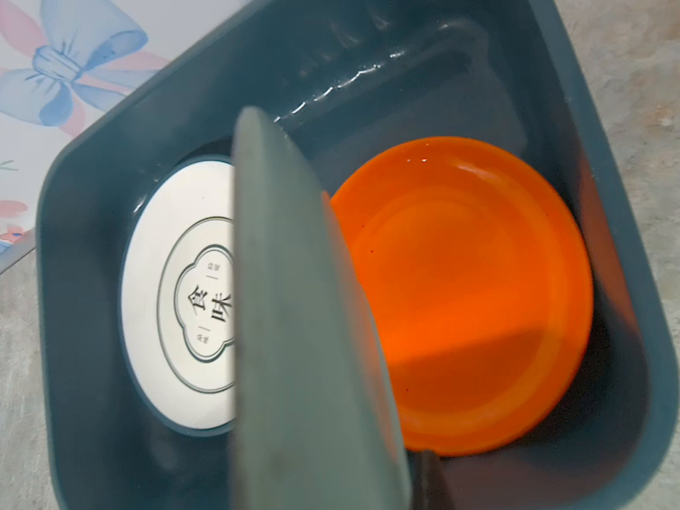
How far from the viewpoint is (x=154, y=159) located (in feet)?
1.038

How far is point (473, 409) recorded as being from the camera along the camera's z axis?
7.36 inches

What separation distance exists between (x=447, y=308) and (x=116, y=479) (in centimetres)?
25.6

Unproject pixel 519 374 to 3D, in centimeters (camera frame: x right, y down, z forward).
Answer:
(8.4, 5.2, 17.8)

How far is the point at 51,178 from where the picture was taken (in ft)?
0.990

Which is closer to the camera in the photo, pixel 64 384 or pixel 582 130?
pixel 582 130

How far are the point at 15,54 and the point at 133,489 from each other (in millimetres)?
299

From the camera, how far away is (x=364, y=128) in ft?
0.832

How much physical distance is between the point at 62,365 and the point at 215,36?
9.22 inches

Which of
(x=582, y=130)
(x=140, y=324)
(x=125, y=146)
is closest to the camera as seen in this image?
(x=582, y=130)

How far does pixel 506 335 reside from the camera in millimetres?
186

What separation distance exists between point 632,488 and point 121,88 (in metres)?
0.407

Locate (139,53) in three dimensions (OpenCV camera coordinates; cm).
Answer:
(-15.4, -14.6, 32.1)

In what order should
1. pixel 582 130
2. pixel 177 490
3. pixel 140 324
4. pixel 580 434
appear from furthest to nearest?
1. pixel 140 324
2. pixel 177 490
3. pixel 580 434
4. pixel 582 130

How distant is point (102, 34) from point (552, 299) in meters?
0.340

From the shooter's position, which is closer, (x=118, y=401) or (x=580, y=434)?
(x=580, y=434)

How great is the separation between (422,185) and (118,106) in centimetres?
20.4

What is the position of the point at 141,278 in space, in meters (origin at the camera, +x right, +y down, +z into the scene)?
(-0.155, 0.018, 0.324)

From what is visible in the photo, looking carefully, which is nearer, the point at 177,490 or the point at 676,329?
the point at 676,329

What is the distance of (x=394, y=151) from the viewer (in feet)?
0.699

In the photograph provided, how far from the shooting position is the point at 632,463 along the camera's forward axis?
118mm

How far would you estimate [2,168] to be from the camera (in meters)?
0.396

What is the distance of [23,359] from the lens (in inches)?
17.61
